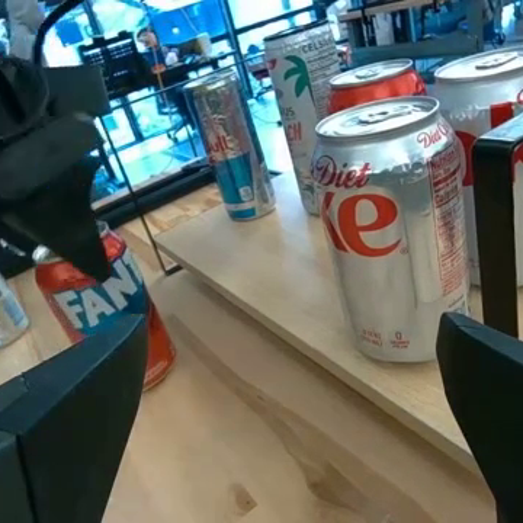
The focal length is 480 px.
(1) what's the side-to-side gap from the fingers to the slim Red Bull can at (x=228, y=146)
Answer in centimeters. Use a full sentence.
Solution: Seen from the wrist camera, the slim Red Bull can at (x=228, y=146) is offset from the fingertips by 3.9cm left.
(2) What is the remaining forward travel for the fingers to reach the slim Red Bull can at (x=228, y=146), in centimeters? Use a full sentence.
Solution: The forward offset of the slim Red Bull can at (x=228, y=146) from the gripper's fingertips along the tool axis is 35.5cm.
